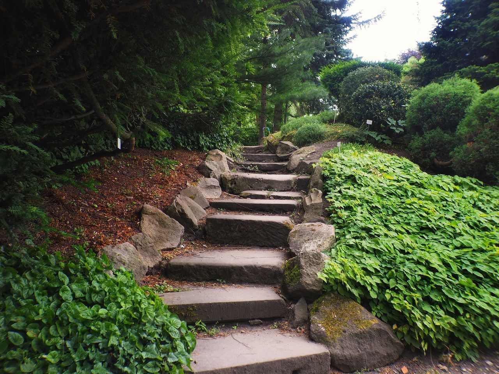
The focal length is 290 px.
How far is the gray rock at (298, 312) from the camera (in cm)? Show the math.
Edges: (300, 297), (300, 327)
Real size ≈ 27.4 cm
Apparent size = 327 - 297 = 30 px
Depth = focal length * real size / apparent size = 290 * 27.4 / 30 = 264.9 cm
